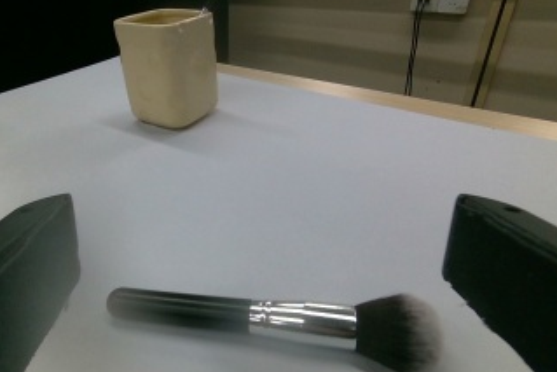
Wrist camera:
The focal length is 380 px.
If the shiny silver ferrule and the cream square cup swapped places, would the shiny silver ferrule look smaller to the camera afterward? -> yes
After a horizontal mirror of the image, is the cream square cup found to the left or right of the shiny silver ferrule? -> right
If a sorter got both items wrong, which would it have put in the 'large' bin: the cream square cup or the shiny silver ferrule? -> the shiny silver ferrule
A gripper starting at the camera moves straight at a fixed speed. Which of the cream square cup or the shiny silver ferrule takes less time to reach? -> the shiny silver ferrule
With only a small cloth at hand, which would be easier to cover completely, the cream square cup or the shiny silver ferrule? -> the shiny silver ferrule
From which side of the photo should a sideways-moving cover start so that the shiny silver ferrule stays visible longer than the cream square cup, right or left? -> left
